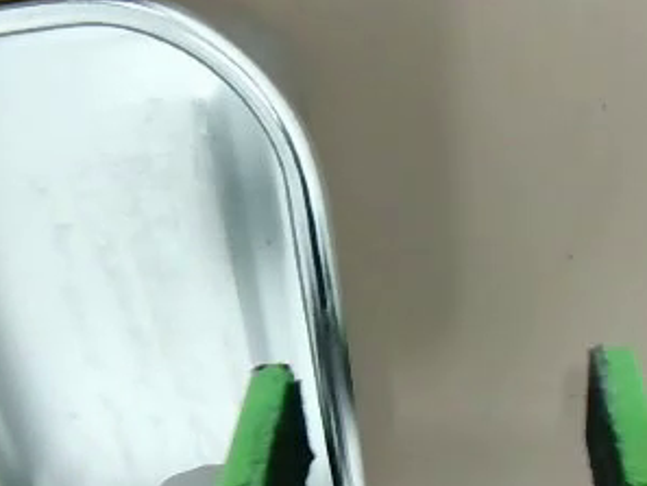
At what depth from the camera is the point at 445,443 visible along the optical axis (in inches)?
7.29

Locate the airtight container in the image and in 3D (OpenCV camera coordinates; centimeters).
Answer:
(1, 271), at (-7.5, 0.7, 17.3)

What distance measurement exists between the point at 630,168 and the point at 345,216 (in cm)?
5.8

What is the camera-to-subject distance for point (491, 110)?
147 millimetres

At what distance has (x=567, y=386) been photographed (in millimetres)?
175

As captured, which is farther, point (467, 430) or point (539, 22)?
point (467, 430)

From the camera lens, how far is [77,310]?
17.6cm

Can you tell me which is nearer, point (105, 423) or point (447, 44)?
point (447, 44)

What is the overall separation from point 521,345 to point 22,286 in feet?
0.374

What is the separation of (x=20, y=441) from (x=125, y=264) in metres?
0.067

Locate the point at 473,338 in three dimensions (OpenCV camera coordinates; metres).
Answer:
(0.033, 0.021, 0.171)

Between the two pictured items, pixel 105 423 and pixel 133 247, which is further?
pixel 105 423

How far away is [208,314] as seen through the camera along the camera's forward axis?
0.173m

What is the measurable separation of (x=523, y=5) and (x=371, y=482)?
12.0cm

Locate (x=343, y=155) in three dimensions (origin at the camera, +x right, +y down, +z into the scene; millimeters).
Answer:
(4, -17, 154)

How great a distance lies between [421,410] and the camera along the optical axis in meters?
0.181

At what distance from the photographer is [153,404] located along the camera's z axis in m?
0.186

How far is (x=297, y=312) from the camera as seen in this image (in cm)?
17.1
